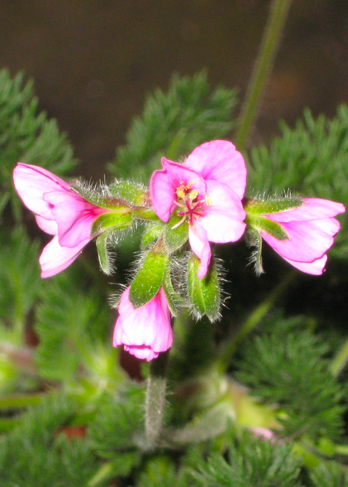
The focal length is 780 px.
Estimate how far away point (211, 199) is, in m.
0.10
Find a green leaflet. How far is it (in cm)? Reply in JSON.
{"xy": [203, 290], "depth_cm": 10.2}
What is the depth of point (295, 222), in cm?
10.2
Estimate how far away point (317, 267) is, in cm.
10.1
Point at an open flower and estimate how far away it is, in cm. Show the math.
Location: (203, 196)
Edge pixels: (202, 144), (204, 275)
Size in pixels = sqrt((204 - 202)^2 + (275 - 144)^2) = 131 px
Actual size: about 1.7 cm
Depth = focal length * actual size / size in pixels = 780 * 1.7 / 131 = 10.1 cm
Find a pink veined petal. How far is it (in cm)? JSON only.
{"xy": [309, 211], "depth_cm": 10.1}
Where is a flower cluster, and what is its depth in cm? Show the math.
Location: (179, 220)
Edge pixels: (40, 228), (338, 223)
Size in pixels = sqrt((338 - 40)^2 + (228 - 223)^2) = 298 px
Actual size: about 3.8 cm
Depth = focal length * actual size / size in pixels = 780 * 3.8 / 298 = 9.9 cm
